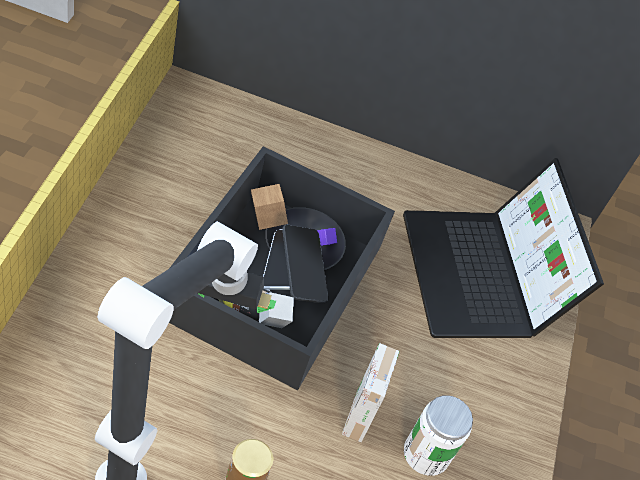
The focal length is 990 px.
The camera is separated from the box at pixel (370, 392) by 1.6 metres.
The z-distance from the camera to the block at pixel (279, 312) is 1.7 metres.
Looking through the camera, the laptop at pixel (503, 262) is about 2.1 metres away.
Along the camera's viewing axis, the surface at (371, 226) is 2.0 metres out.
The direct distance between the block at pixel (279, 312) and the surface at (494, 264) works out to 0.6 metres.
